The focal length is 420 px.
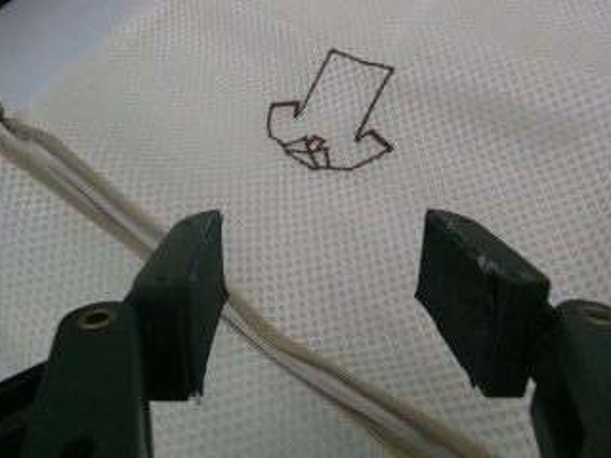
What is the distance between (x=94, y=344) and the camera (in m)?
0.062

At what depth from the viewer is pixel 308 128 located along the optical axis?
0.194 m

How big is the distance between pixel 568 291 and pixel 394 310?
2.39 inches

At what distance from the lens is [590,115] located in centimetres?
16.9

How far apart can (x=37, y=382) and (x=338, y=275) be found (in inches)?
4.32

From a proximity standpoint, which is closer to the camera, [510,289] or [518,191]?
[510,289]

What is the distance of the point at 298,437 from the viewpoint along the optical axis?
137 millimetres

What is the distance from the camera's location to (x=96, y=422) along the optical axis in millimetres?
50

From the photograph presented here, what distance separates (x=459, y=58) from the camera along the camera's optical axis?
0.628 feet

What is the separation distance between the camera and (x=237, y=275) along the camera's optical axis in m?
0.163

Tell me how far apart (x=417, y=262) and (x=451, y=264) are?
7.2cm

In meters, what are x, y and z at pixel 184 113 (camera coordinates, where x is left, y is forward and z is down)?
(0.060, 0.204, -0.057)

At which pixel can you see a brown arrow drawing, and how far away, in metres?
[329, 115], 0.195 metres

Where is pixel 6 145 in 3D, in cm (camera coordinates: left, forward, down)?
(12.6, 17.2, -3.5)

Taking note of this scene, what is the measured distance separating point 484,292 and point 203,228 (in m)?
0.060

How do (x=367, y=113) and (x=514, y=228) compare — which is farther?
(x=367, y=113)

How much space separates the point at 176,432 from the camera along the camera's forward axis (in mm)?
140

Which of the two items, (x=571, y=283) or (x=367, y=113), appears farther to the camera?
(x=367, y=113)

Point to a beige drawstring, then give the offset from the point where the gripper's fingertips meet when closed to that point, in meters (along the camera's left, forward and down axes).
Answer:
(88, 203), offset (0.093, 0.051, -0.017)
